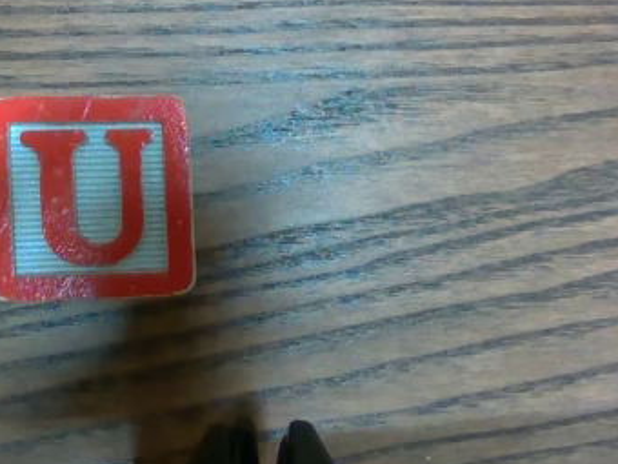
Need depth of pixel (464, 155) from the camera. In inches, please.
5.0 inches.
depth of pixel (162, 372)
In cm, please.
11.5 centimetres.
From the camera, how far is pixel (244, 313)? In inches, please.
4.6 inches.
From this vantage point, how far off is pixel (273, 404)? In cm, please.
11.9 centimetres.
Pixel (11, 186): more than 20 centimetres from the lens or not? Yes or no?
No.
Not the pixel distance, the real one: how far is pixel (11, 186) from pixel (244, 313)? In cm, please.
5.2 centimetres.
